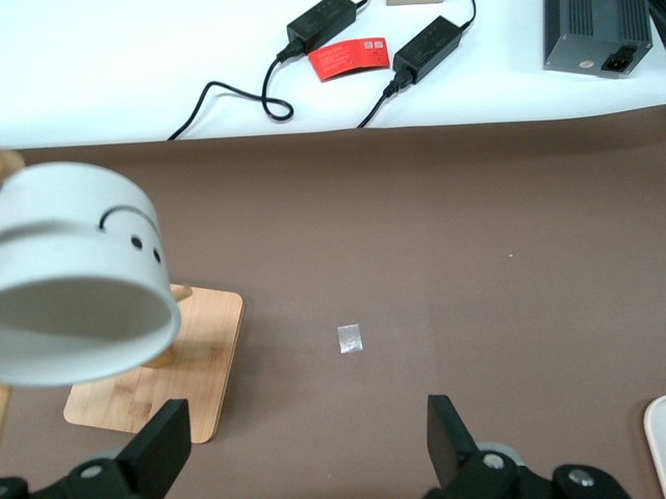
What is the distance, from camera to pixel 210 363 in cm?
43.3

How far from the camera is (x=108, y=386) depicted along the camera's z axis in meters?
0.427

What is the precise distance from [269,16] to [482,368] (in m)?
0.609

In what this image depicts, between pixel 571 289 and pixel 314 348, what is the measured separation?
304mm

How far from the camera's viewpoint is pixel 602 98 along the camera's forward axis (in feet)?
1.872

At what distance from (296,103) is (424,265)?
0.299 meters

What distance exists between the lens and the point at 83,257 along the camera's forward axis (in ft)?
0.576

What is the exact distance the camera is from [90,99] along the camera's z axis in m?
0.591

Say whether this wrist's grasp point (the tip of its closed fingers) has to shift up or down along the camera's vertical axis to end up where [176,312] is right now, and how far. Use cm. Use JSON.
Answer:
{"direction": "up", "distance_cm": 3.2}

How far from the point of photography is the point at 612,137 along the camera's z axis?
21.17 inches

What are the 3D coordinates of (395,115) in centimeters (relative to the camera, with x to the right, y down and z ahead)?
(8.4, -19.5, 56.8)

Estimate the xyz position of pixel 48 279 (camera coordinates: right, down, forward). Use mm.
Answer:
(-118, 10, 164)

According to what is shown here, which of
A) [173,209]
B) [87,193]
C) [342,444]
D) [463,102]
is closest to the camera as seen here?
[87,193]

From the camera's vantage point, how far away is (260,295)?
1.540ft

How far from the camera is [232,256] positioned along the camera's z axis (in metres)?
0.488

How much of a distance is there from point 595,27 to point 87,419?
790 millimetres

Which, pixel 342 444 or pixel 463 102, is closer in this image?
pixel 342 444

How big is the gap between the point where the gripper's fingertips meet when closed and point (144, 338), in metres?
0.124

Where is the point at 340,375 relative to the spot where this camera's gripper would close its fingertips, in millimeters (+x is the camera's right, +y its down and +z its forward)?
(15, 69, 270)

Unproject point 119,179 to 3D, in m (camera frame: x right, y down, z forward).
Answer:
(-0.122, -0.042, 0.225)

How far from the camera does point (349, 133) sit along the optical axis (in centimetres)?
54.8

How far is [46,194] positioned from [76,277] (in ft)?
0.186

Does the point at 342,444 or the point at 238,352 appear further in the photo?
the point at 238,352

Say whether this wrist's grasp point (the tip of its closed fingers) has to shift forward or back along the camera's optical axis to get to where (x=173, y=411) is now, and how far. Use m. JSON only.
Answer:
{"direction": "back", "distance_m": 0.028}

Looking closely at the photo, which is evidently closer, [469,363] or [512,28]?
[469,363]

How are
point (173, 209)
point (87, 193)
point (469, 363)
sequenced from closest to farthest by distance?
point (87, 193) → point (469, 363) → point (173, 209)

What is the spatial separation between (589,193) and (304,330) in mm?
397
